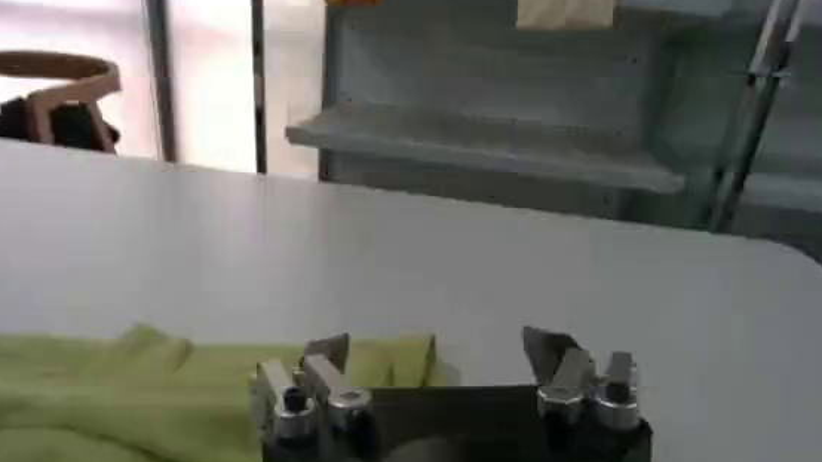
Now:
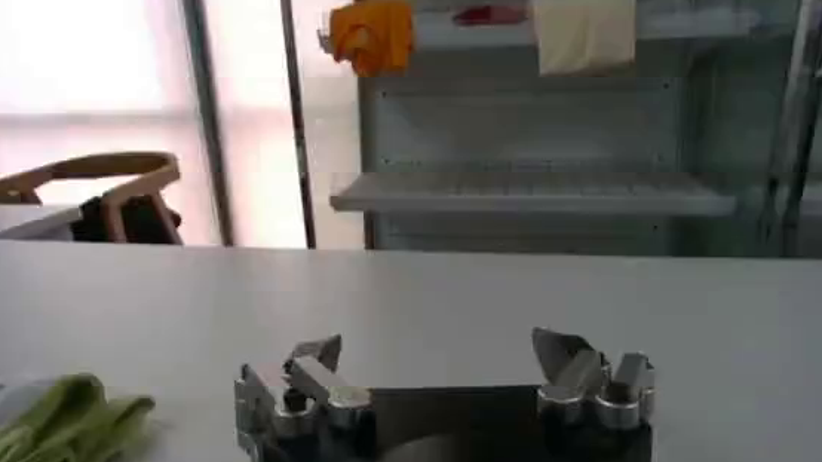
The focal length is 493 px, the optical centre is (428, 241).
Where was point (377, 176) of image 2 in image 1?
[337, 113]
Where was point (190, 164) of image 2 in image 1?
[134, 76]
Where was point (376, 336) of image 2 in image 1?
[323, 266]
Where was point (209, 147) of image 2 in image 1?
[157, 61]
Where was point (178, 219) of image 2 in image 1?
[117, 134]
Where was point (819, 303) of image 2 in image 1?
[750, 278]
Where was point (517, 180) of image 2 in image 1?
[478, 135]
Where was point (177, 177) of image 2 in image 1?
[117, 88]
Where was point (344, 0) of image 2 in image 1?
out of view
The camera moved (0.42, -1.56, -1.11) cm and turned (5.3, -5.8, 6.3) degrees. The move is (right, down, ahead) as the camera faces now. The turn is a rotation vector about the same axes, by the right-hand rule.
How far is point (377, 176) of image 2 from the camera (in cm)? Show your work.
Same point in image 1: (337, 113)
Lens distortion: small
Corrected for the turn = (337, 113) rotated by (-5.3, 5.8, -6.3) degrees = (378, 170)
Parallax in y = 170 - 176 = -6 px, too small to triangulate
Depth ~ 137.1 cm
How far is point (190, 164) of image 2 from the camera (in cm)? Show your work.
Same point in image 1: (134, 76)
Lens distortion: small
Corrected for the turn = (134, 76) rotated by (-5.3, 5.8, -6.3) degrees = (191, 160)
Parallax in y = 160 - 164 = -4 px, too small to triangulate
Depth ~ 195.1 cm
